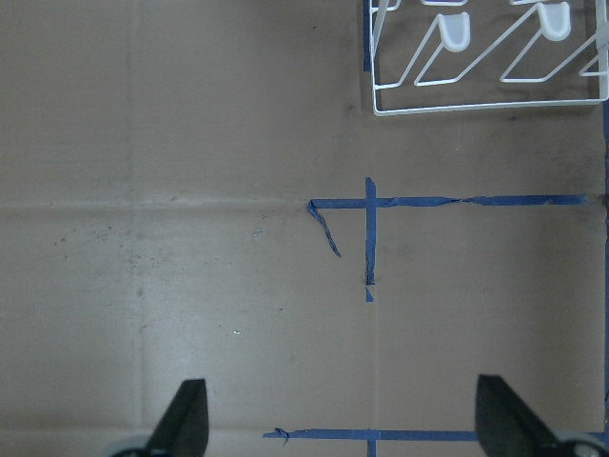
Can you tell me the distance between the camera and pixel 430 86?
449 millimetres

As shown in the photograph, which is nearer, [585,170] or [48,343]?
[585,170]

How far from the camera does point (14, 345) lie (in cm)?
47.9

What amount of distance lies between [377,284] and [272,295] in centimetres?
10.9

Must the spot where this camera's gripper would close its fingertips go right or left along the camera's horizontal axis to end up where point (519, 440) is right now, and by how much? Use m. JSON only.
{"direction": "right", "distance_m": 0.044}

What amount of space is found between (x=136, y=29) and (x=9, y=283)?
30.6 centimetres

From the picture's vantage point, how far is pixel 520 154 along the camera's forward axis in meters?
0.445

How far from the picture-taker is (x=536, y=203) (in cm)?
44.5

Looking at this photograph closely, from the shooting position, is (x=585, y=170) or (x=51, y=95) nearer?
(x=585, y=170)

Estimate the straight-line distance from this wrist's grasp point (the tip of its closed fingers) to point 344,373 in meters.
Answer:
0.313

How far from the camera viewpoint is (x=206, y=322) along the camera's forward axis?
466 millimetres

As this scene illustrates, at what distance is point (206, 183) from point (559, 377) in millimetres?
411

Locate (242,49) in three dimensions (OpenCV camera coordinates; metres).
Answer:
(-0.067, -0.187, 0.461)

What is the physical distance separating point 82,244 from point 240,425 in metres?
0.255

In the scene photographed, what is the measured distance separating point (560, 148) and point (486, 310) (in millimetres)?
180

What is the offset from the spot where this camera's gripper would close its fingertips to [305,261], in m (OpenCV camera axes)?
(-0.012, -0.024, 0.299)

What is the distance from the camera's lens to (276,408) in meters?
0.463

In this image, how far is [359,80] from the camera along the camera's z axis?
1.491ft

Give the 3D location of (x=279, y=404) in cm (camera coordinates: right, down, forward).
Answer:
(-2.8, 18.3, 46.2)

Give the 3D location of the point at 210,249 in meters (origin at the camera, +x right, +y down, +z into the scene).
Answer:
(-0.101, 0.022, 0.465)

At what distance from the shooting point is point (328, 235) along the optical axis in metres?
0.458

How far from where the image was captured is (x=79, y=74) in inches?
18.56

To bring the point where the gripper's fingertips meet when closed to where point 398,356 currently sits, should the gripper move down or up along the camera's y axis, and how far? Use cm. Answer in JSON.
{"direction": "down", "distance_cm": 7.4}

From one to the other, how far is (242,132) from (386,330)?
10.00 inches
